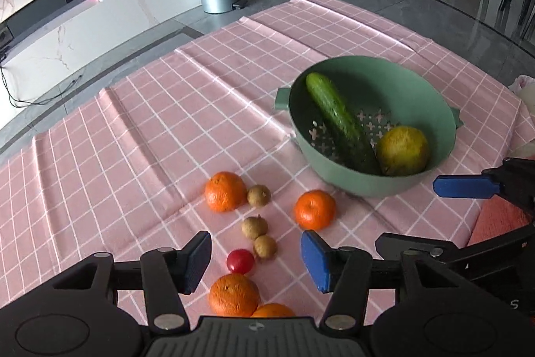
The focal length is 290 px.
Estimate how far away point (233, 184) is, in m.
0.31
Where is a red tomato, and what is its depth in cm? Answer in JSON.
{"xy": [241, 261], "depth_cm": 27.0}
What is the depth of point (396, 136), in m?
0.29
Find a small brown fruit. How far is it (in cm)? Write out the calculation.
Position in the image: (254, 227)
Opposite edges: (242, 233), (266, 220)
Size in pixels = sqrt((266 - 242)**2 + (233 - 220)**2) = 27 px
True size ~ 2.7 cm
Depth = focal length * true size / size in pixels = 290 * 2.7 / 27 = 29.0 cm
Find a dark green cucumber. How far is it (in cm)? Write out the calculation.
Position in the image: (340, 121)
Opposite edges: (330, 130), (356, 117)
Size in pixels = sqrt((356 - 330)**2 + (130 - 117)**2) = 29 px
True size ~ 3.3 cm
Depth = focal length * true size / size in pixels = 290 * 3.3 / 29 = 33.0 cm
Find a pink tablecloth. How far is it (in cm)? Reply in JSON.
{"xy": [145, 141], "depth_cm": 40.8}
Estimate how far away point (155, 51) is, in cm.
135.7
